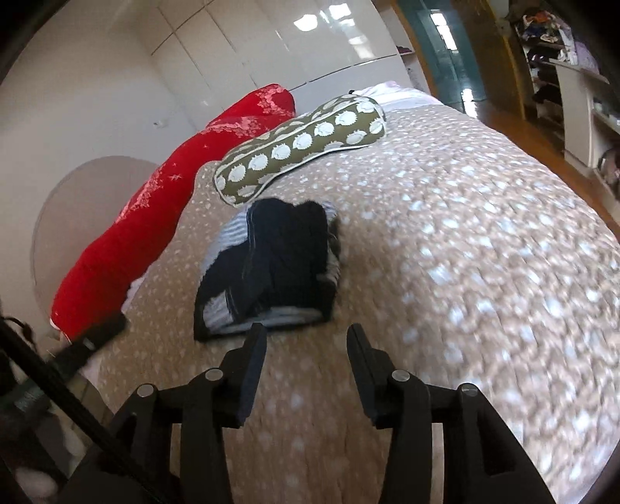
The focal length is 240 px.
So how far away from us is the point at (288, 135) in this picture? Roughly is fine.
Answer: approximately 43 cm
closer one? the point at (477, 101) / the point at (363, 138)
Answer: the point at (363, 138)
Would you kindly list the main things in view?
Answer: A bed with a patterned cover, a red bolster, an olive bolster, a folded dark cloth item, shelves in the background and black gripper fingers.
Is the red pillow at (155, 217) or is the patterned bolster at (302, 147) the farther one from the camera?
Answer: the red pillow
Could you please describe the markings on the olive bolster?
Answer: Rows of white shell-like or leaf-like shapes
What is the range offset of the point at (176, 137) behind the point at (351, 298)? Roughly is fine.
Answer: approximately 163 cm
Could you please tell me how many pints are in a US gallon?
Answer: 8 pints
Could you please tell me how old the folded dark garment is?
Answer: Can't tell from the photo
